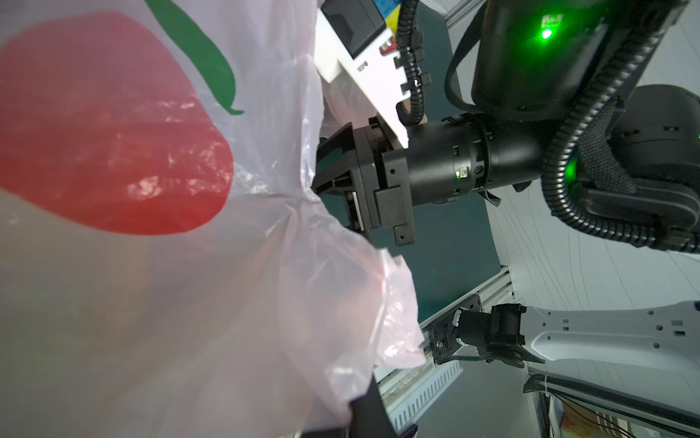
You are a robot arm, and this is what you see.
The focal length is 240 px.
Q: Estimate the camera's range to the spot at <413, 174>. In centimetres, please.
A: Roughly 16.5 cm.
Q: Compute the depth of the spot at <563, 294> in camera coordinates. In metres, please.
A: About 0.611 m from the camera.
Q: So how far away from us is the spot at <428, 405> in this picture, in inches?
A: It's about 16.8 in away.
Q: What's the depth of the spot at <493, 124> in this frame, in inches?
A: 6.4 in or so.
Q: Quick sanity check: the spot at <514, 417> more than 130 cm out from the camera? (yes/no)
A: no
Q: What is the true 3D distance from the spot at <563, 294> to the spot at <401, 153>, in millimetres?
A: approx 722 mm
